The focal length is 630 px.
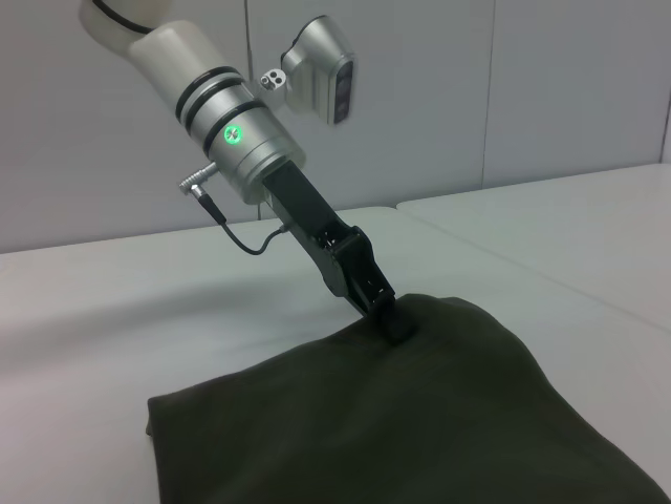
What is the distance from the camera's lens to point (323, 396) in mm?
442

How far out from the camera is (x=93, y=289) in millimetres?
688

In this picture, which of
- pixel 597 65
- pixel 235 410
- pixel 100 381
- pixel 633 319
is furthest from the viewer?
pixel 597 65

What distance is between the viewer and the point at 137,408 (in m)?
0.46

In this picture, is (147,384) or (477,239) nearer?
(147,384)

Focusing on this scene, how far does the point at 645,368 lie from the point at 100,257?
2.004ft

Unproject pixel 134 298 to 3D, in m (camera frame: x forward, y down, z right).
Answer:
(0.661, 0.046, -0.214)

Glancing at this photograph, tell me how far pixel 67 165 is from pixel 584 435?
68.8 centimetres

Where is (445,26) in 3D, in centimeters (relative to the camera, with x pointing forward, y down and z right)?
(97.4, -34.6, 15.8)

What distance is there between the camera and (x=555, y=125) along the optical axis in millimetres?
1126

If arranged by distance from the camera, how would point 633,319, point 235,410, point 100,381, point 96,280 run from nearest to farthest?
point 235,410, point 100,381, point 633,319, point 96,280

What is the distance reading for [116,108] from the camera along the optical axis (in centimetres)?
81.6

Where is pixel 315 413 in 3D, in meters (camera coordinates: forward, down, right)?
(0.423, 0.105, -0.018)

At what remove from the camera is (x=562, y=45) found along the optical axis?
107.5 centimetres

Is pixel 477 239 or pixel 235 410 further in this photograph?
pixel 477 239

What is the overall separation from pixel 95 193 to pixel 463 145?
579 millimetres

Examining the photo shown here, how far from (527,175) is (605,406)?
0.75 m

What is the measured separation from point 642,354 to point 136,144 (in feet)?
2.12

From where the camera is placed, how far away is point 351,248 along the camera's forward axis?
19.39 inches

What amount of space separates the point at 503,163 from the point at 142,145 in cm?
60.6

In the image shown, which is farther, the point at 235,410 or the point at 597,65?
the point at 597,65

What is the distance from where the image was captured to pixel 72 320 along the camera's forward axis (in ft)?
2.00

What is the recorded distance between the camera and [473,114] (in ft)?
3.44
